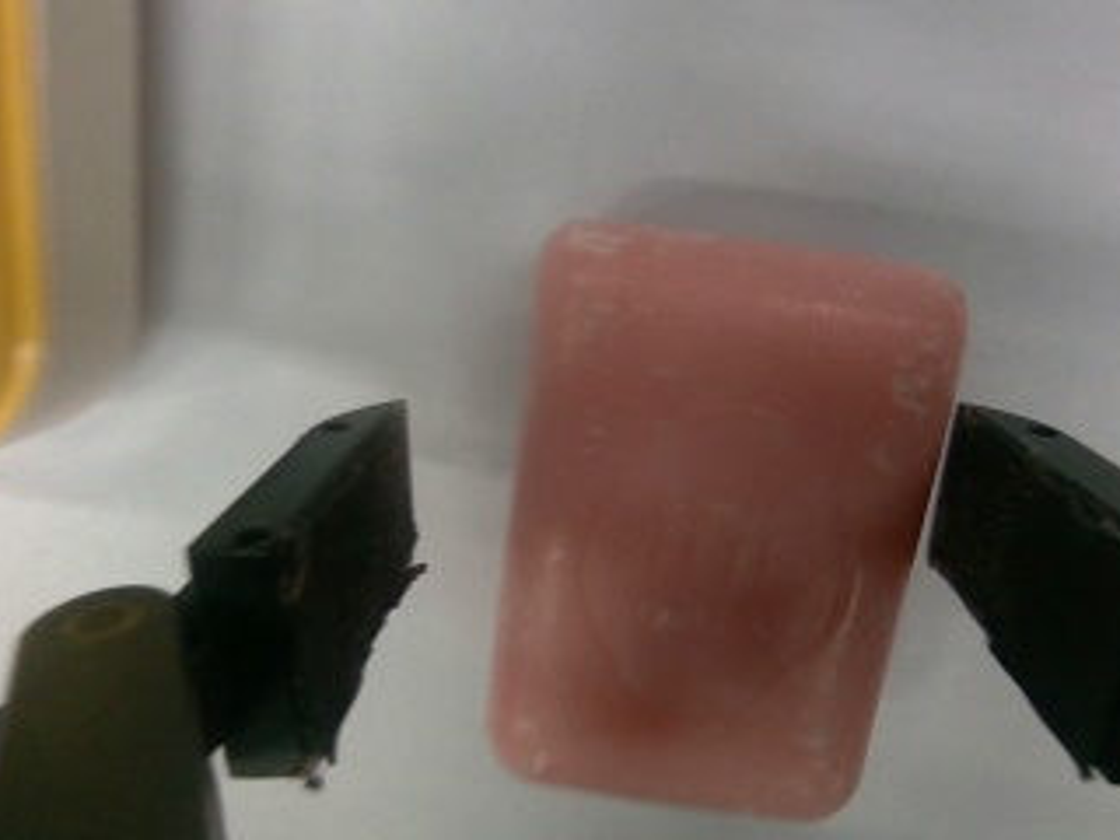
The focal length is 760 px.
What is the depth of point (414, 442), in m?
0.123
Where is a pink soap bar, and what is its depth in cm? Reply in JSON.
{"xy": [743, 365], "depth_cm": 8.8}
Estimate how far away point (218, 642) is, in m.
0.066
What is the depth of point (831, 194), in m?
0.112
